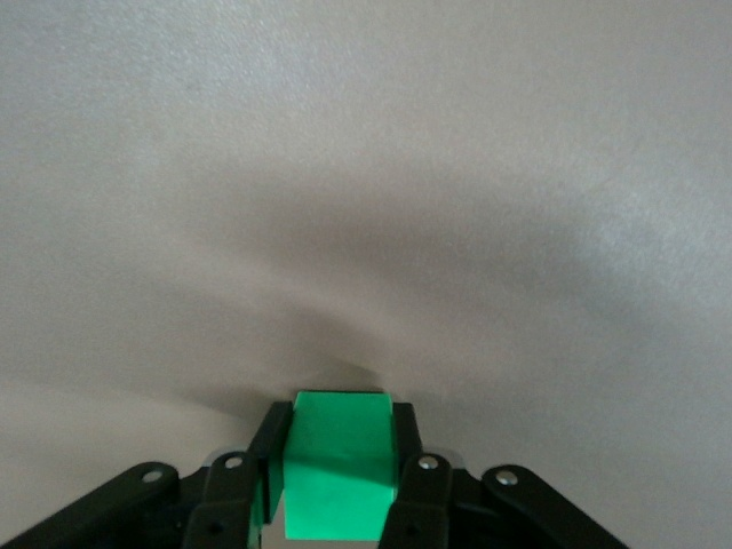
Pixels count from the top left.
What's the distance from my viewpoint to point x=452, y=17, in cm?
approximately 12.8 cm
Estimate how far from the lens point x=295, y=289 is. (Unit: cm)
approximately 14.8 cm
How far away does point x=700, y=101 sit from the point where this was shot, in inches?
approximately 5.4 in
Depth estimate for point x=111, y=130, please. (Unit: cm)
approximately 13.6 cm
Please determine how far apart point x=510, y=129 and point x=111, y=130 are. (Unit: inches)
approximately 4.9 in
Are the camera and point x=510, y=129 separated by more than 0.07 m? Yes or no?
yes
